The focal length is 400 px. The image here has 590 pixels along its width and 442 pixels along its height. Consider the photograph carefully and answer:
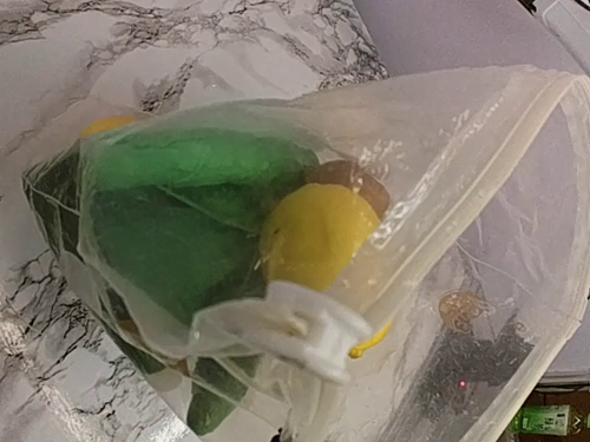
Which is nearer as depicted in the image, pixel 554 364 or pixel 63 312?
pixel 63 312

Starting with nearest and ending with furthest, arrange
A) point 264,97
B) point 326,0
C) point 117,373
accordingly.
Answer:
point 117,373
point 264,97
point 326,0

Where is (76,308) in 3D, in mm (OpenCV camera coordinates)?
(-133, 52, 213)

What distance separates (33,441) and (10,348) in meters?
0.057

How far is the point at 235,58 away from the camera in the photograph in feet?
1.162

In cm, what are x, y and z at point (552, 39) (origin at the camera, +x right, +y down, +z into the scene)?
(37.0, -26.7, 45.3)

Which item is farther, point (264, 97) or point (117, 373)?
point (264, 97)

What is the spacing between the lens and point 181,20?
316 mm

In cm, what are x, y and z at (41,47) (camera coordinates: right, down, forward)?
(-17.5, -12.3, 22.2)

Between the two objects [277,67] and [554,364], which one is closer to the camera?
[277,67]

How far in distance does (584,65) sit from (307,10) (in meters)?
0.335

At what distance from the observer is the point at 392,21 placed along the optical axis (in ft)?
1.889

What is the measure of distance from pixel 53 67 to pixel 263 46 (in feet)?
0.724

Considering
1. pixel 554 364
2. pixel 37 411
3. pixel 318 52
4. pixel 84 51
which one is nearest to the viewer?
pixel 37 411

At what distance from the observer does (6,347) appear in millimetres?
176

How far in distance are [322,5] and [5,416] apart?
0.561 meters

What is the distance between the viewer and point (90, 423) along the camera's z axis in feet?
0.653

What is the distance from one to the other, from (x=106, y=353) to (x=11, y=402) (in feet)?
0.228

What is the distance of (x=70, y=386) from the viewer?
197 mm

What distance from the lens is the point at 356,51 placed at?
530 millimetres

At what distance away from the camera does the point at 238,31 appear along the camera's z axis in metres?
0.365

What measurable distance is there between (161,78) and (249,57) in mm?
110

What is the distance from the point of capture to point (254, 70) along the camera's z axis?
36.9 centimetres
